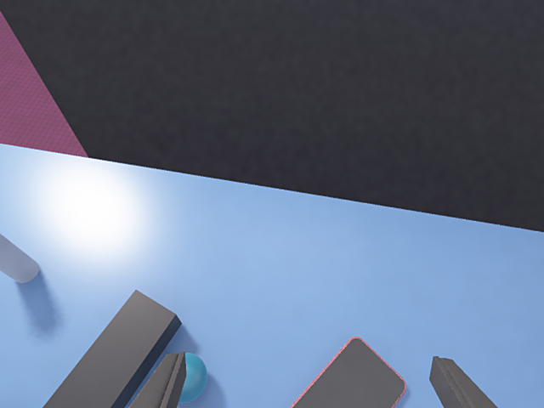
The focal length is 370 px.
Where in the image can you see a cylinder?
(16, 262)

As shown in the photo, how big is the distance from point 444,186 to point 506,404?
56.3 centimetres

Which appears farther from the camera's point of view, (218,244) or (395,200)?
(395,200)

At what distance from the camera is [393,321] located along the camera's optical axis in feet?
1.328

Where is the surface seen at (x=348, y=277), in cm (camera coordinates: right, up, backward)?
(8.8, -8.5, -42.9)

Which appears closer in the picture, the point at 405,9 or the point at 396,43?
the point at 405,9

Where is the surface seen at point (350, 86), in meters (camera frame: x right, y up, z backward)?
(0.140, 0.209, -0.662)

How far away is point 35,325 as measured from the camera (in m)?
0.388

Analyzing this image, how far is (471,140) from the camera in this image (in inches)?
28.39

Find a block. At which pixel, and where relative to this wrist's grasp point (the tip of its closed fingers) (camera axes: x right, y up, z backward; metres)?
[119, 357], offset (-0.150, -0.099, -0.245)

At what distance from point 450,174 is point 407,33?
0.366m

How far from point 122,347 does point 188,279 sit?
99 millimetres

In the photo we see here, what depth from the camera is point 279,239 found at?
45.2 centimetres

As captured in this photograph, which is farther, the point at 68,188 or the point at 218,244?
the point at 68,188

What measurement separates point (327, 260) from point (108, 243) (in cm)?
26.0

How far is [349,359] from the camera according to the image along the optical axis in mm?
375

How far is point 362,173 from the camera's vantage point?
0.862 meters

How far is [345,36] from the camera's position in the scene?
58.5 cm

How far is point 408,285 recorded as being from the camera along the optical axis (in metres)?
0.427

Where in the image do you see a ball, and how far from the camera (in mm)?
[194,378], 332 mm
